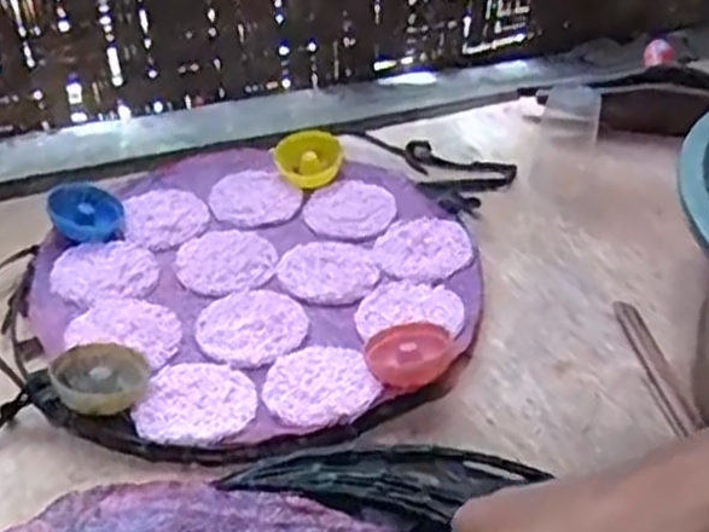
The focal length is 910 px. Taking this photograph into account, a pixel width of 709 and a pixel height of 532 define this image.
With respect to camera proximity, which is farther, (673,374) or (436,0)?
(436,0)

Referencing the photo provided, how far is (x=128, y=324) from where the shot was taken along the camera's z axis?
646mm

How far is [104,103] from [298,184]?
27.7cm

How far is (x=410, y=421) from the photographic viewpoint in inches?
23.76

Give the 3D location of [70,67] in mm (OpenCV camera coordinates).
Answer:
(-284, -199, 922)

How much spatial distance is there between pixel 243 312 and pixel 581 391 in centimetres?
25.2

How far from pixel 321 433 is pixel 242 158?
12.96 inches

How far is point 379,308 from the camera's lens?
2.235 ft

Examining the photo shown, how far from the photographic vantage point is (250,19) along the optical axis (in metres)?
0.965

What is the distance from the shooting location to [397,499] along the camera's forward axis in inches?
20.48

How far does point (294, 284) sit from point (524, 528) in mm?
403

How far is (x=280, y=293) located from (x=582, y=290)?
243mm

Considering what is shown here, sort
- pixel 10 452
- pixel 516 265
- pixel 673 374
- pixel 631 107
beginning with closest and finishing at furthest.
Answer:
1. pixel 10 452
2. pixel 673 374
3. pixel 516 265
4. pixel 631 107

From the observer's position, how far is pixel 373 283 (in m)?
0.708

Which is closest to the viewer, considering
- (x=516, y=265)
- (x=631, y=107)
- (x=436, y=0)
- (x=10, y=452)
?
(x=10, y=452)

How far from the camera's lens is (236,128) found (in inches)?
37.44

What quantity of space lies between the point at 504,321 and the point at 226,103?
44.3cm

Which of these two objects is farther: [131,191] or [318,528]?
[131,191]

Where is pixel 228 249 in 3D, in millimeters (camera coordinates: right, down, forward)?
(-101, -13, 734)

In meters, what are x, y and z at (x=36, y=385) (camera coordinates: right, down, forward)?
(-0.206, 0.077, 0.600)

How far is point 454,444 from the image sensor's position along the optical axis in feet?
1.937

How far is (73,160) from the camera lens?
2.935 feet

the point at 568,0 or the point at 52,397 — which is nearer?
the point at 52,397
